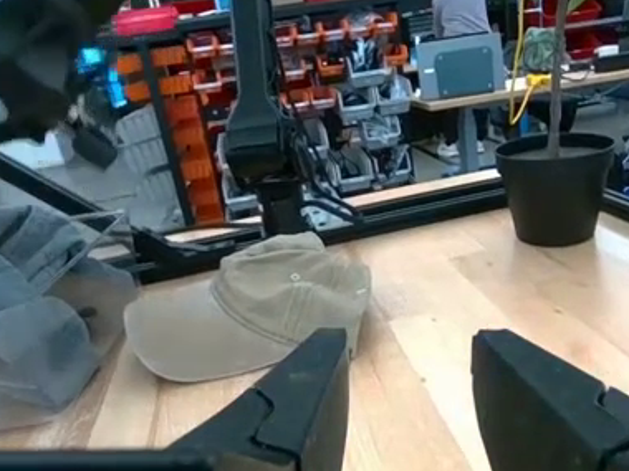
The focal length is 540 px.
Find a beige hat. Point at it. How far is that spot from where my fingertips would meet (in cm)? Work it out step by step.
Where the fingertips would meet: at (410, 338), depth ≈ 10.9 cm
Beige hat: at (214, 329), depth ≈ 42.4 cm
Ahead = object depth - fingertip depth = 42.4 - 10.9 = 31.5 cm
Right of the fingertips ≈ -12.4 cm
Down from the fingertips ≈ 4.7 cm
Straight-line distance = √(ahead² + right² + down²) = √(31.5² + (-12.4)² + 4.7²) = 34.2 cm
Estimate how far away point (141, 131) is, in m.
2.29
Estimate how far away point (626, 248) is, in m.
0.52
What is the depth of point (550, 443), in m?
0.07
